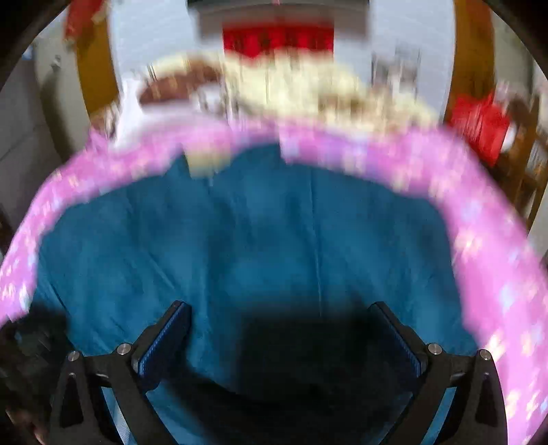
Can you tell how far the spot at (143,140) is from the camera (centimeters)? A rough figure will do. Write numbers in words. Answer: Forty-eight centimetres
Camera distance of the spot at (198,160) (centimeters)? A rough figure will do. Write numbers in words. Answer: Thirty centimetres
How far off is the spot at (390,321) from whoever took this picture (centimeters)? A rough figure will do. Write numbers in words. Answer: Eight centimetres
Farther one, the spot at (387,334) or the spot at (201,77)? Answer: The spot at (201,77)
